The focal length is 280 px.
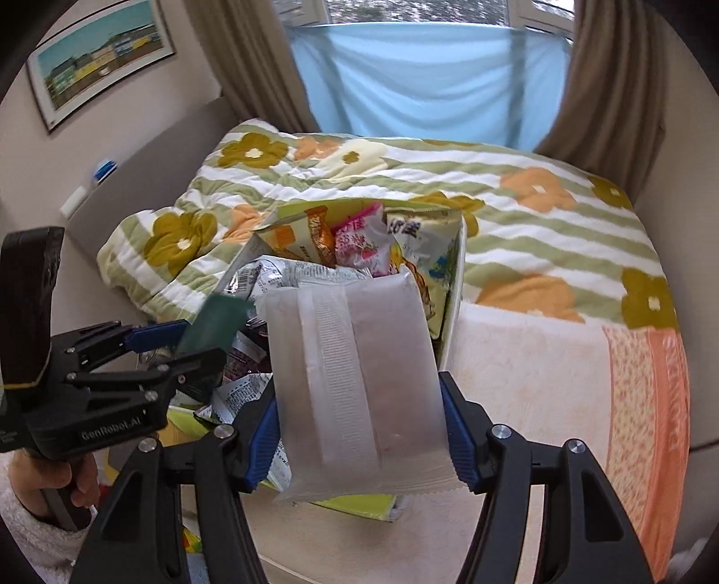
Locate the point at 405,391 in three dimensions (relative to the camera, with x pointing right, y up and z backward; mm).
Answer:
(16, -31, -94)

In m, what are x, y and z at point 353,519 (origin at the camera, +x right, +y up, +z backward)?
(-0.007, -0.229, -0.230)

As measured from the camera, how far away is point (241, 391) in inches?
8.11

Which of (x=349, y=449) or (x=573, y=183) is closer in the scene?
(x=349, y=449)

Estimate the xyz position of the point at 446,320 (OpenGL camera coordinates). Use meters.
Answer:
(0.077, -0.014, -0.240)

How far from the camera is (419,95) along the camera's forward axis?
1.05 m

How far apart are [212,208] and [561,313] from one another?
3.569ft

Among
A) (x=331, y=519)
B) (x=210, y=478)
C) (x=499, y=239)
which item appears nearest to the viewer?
(x=210, y=478)

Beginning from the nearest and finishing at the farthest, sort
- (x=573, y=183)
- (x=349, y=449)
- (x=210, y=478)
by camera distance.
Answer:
(x=210, y=478) → (x=349, y=449) → (x=573, y=183)

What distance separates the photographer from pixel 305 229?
30.0cm

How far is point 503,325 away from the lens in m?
0.33

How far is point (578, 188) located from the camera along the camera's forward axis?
72.1 centimetres

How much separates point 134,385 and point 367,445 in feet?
0.38

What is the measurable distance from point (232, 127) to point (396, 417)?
158.3 cm

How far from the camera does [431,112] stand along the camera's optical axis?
3.632ft

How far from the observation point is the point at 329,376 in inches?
3.77

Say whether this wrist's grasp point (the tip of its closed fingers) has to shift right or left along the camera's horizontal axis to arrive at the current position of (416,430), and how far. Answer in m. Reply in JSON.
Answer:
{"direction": "right", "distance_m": 0.019}

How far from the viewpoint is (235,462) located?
0.06 meters

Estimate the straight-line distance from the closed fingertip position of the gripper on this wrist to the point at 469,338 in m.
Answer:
0.24

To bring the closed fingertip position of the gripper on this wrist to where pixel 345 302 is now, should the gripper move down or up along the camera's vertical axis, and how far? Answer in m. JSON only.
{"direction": "up", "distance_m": 0.038}

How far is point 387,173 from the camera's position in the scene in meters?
0.90

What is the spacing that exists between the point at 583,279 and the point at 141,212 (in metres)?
1.36

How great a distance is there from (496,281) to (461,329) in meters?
0.30

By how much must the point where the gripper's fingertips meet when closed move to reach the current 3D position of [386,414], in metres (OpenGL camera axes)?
(0.008, -0.002, 0.037)

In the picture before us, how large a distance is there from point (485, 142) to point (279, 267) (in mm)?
1403

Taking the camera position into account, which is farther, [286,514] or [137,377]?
[286,514]
